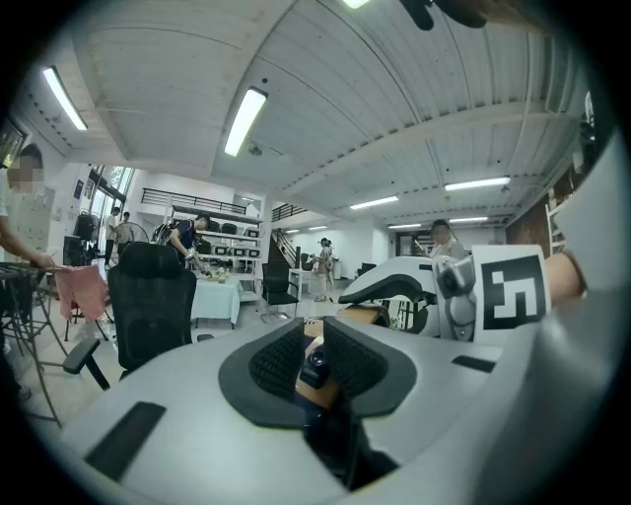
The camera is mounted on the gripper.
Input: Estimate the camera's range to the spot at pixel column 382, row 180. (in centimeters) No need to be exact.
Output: ~285 centimeters
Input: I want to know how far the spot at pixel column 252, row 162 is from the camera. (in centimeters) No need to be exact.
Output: ~246 centimeters
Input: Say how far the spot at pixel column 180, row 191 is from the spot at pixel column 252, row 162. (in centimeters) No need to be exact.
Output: ~561 centimeters
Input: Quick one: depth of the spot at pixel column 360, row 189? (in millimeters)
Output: ~3398 millimeters
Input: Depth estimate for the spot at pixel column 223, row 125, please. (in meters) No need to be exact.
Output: ~1.38 meters
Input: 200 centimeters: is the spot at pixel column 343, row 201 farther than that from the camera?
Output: yes
